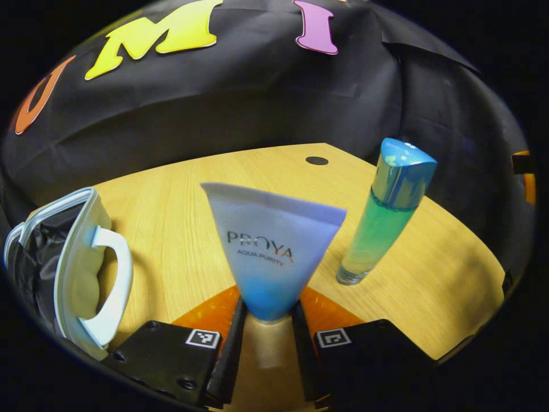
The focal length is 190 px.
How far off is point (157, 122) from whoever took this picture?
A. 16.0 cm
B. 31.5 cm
B. 31.5 cm
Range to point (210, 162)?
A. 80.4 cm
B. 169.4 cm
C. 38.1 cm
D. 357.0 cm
C. 38.1 cm
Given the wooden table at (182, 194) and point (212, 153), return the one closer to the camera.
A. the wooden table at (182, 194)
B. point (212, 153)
A. the wooden table at (182, 194)
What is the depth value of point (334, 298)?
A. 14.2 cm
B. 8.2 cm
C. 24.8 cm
A. 14.2 cm
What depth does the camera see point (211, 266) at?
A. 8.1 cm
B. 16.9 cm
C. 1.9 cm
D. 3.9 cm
B. 16.9 cm
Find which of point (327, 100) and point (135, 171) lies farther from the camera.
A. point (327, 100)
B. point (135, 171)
A. point (327, 100)
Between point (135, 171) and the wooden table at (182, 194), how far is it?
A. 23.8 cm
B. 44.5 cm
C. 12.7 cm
A. 23.8 cm
